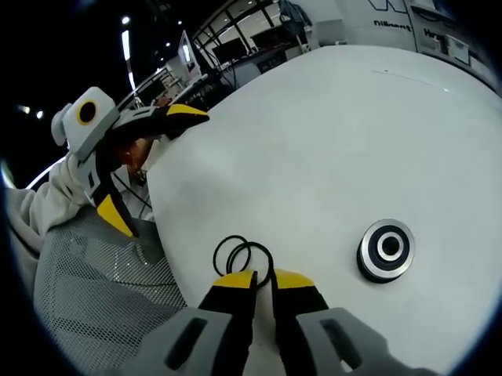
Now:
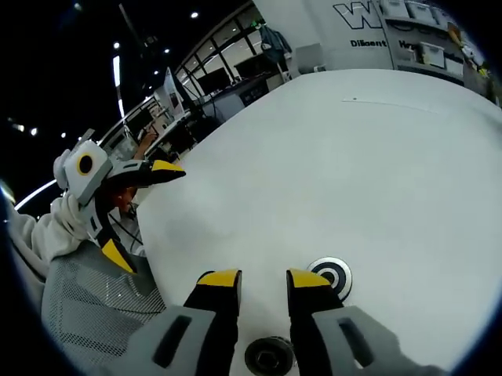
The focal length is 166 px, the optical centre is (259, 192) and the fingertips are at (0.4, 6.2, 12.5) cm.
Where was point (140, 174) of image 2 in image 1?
[153, 120]
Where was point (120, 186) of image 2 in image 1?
[128, 139]
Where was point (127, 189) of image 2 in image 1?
[136, 142]
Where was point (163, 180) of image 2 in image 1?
[180, 129]
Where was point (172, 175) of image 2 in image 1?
[192, 119]
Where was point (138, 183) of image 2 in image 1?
[149, 134]
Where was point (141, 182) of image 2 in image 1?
[153, 132]
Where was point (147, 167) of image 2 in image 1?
[161, 110]
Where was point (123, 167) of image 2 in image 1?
[133, 115]
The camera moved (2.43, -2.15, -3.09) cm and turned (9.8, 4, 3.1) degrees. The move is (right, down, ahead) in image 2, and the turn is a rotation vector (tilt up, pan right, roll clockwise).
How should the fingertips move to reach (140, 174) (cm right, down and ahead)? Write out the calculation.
Match in image 1: (153, 120)
Lens distortion: too large to triangulate
Depth by eye ≈ 18.3 cm
Right of the camera ≈ -16.2 cm
Down from the camera ≈ -2.5 cm
From the fingertips = (right, down, depth) − fingertips = (-16.2, -2.5, 18.3) − (0.4, 6.2, 12.5) = (-16.6, -8.7, 5.8) cm
Between the fingers? no
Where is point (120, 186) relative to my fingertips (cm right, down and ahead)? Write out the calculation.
Match in image 1: (128, 139)
Lens distortion: too large to triangulate
Depth by eye ≈ 18.4 cm
Right of the camera ≈ -20.9 cm
Down from the camera ≈ -0.8 cm
From the fingertips = (right, down, depth) − fingertips = (-20.9, -0.8, 18.4) − (0.4, 6.2, 12.5) = (-21.3, -7.0, 5.9) cm
Between the fingers? no
